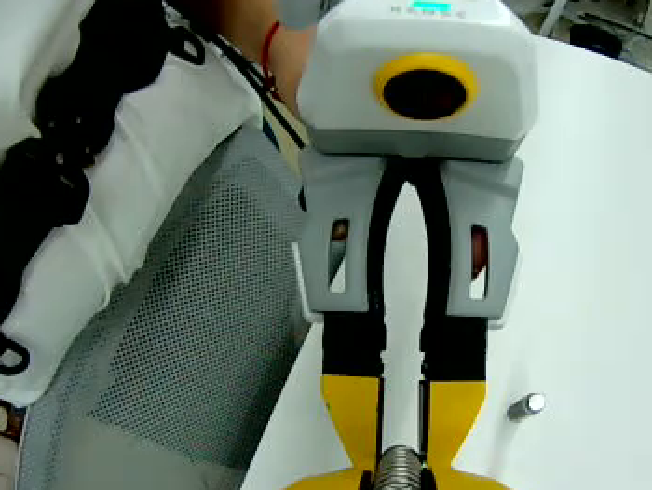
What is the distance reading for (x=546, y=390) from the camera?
10.70 inches

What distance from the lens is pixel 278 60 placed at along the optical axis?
0.626ft

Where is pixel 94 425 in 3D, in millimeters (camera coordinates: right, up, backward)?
(-192, -132, -248)

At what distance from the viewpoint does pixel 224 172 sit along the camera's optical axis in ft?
1.017

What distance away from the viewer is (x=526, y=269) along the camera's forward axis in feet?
1.099

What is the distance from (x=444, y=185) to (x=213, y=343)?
259mm

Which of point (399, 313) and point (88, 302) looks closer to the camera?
point (88, 302)

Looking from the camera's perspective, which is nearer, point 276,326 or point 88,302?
point 88,302

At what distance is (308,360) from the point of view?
13.24 inches

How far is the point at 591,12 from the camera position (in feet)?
6.109

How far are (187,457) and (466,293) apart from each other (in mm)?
297

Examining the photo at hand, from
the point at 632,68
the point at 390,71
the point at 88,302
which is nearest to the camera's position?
the point at 390,71

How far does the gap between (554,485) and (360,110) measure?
305 millimetres

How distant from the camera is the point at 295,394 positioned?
32.2 cm

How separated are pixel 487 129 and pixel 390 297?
0.832ft

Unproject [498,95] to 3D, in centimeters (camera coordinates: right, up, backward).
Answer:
(4.6, 4.3, -9.7)

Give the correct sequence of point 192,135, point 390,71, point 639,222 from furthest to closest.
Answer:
1. point 639,222
2. point 192,135
3. point 390,71

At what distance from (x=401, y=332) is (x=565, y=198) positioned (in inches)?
9.30

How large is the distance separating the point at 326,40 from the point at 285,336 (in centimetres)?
32.0

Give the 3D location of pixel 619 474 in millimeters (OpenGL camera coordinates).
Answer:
(235, -188, -213)

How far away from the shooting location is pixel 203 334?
32.1cm

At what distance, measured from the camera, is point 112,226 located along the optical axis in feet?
0.645

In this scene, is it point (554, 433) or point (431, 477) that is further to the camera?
point (554, 433)
